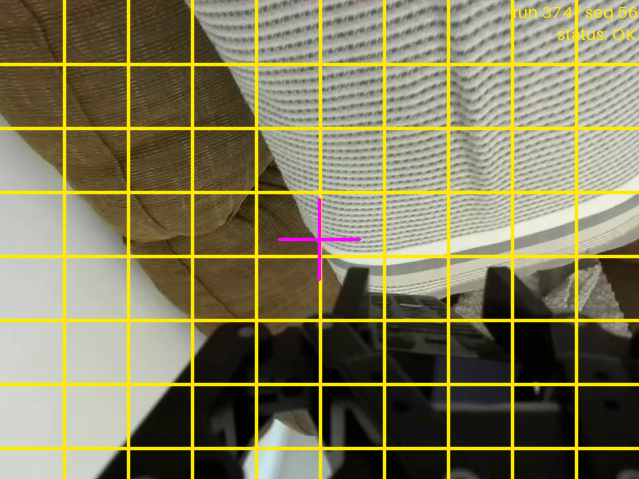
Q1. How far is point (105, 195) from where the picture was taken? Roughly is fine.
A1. ~545 mm

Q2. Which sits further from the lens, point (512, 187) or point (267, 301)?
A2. point (267, 301)

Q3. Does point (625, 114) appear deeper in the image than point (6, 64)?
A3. no

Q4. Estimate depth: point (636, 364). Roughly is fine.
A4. ~113 mm

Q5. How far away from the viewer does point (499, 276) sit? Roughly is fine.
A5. ~160 mm

